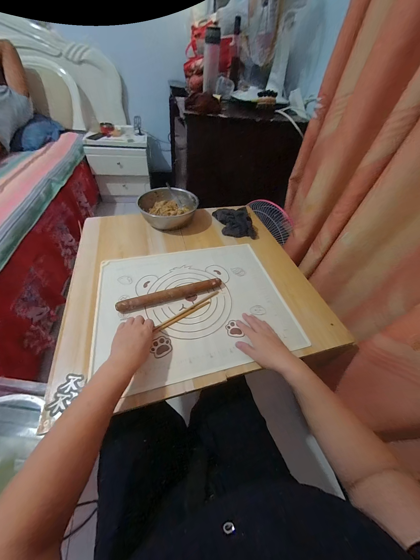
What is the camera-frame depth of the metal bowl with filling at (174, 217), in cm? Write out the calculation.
Opposite edges: (137, 204), (198, 204)
Actual size parallel to the image plane ≈ 24.1 cm
Apparent size = 198 − 137 = 61 px
Focal length ≈ 200 px
Distance = focal length × actual size / apparent size = 200 × 24.1 / 61 = 79.0 cm
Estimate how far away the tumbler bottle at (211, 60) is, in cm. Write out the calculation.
Opposite edges: (213, 25), (209, 93)
Actual size parallel to the image plane ≈ 33.3 cm
Apparent size = √((213 − 209)² + (93 − 25)²) = 68 px
Distance = focal length × actual size / apparent size = 200 × 33.3 / 68 = 97.9 cm
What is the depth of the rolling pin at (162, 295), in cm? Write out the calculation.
Opposite edges: (115, 309), (222, 283)
Actual size parallel to the image plane ≈ 29.6 cm
Apparent size = √((222 − 115)² + (309 − 283)²) = 110 px
Distance = focal length × actual size / apparent size = 200 × 29.6 / 110 = 53.8 cm
